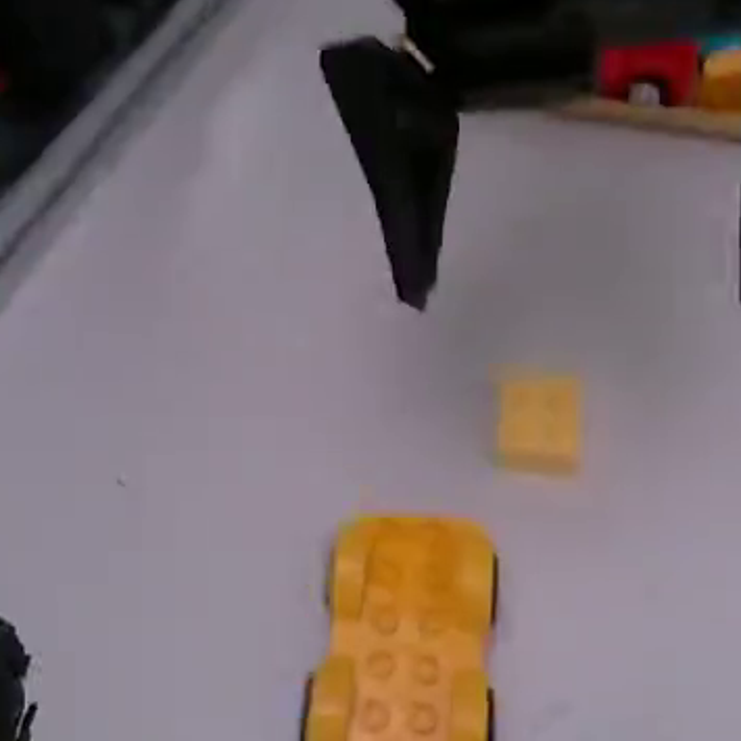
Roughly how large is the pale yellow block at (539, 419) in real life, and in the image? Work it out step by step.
Actual size: about 4.0 cm
Edge pixels: (539, 374), (539, 470)
Size in pixels = 470 - 374 = 96 px
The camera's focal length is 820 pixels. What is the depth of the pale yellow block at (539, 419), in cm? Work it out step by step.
Depth = focal length * actual size / size in pixels = 820 * 4.0 / 96 = 34.2 cm
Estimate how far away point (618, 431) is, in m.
0.347
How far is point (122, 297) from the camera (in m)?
0.396
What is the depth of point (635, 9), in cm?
21.3
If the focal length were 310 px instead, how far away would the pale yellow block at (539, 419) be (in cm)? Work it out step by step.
Depth = focal length * actual size / size in pixels = 310 * 4.0 / 96 = 12.9 cm
